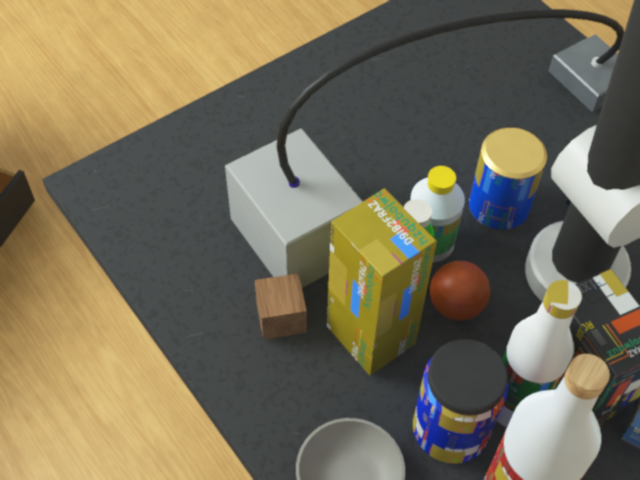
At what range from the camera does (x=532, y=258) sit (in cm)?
109.5

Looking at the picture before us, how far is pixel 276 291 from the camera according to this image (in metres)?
1.05

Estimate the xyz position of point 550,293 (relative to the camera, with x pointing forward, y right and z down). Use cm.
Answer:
(83.9, 20.2, 4.7)

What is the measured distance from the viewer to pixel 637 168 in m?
0.90

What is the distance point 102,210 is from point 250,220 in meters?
0.20

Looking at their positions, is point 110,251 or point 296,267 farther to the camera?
point 110,251

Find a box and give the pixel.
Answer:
(377, 279)

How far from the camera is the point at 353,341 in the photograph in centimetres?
103.3

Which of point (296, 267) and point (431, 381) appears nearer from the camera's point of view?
point (431, 381)

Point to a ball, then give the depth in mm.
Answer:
(459, 290), 1037 mm

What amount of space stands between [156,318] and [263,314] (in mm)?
135

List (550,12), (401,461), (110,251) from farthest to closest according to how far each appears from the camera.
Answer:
(110,251) → (550,12) → (401,461)

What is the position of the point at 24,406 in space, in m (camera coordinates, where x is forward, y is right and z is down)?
(1.841, -0.569, 0.320)

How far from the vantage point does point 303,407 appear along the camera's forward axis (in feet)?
3.36

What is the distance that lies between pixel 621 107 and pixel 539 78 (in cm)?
46.9

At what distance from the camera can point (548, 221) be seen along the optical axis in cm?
116.5

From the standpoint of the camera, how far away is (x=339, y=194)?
105.0 cm

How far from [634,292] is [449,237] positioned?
227 mm

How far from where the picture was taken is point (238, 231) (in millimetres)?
1151
